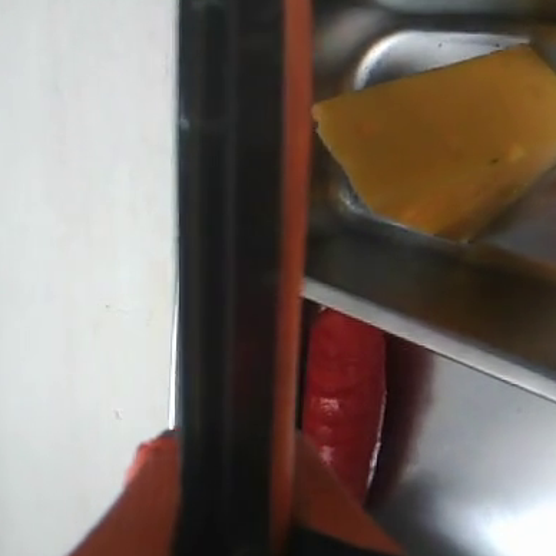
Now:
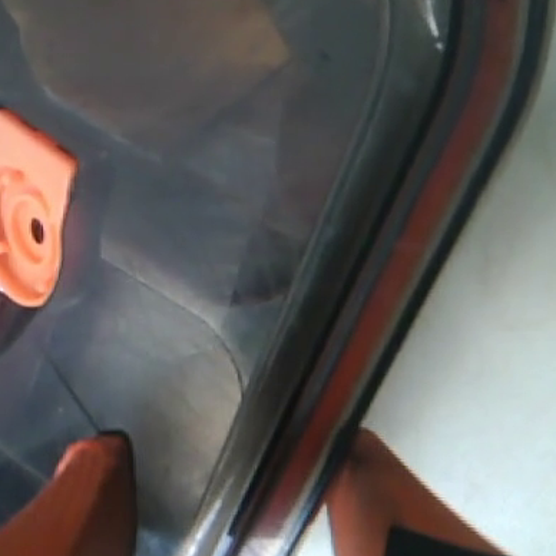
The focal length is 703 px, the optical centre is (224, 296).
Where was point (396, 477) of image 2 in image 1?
on the gripper
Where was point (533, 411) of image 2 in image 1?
out of view
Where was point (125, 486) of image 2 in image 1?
on the gripper
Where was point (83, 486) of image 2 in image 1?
on the gripper
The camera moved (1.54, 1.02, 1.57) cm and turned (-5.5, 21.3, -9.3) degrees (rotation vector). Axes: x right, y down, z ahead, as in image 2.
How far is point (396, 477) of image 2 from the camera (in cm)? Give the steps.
In image 1: it moves with the camera, so can't triangulate
Depth ≈ 9.7 cm
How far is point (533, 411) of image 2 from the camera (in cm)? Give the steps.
In image 1: out of view, so can't triangulate
Depth ≈ 16.9 cm
